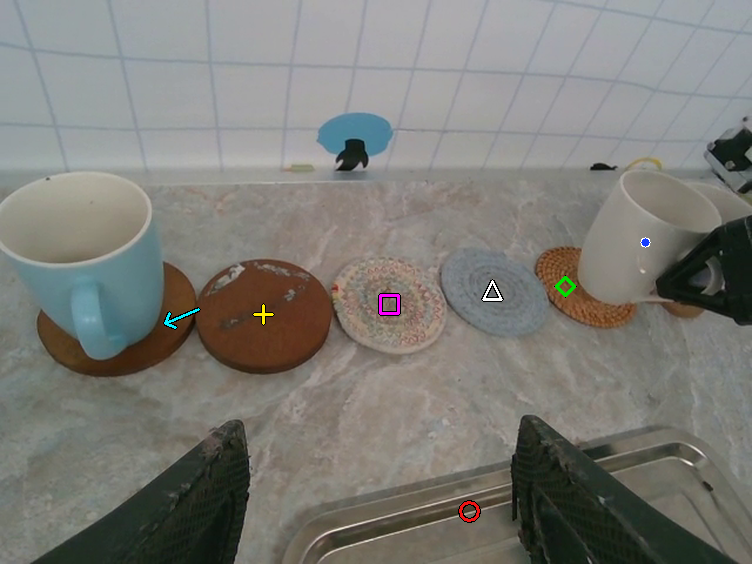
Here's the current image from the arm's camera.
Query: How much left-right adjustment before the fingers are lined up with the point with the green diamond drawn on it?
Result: right: 19.3 cm
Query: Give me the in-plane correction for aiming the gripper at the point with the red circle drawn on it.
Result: right: 6.3 cm, then down: 20.8 cm
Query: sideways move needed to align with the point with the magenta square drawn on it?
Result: right: 1.1 cm
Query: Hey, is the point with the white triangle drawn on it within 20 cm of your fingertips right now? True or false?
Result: false
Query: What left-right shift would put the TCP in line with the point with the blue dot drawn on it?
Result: right: 20.8 cm
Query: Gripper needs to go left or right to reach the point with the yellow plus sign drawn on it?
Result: left
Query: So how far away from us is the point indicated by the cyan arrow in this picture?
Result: 35.1 cm
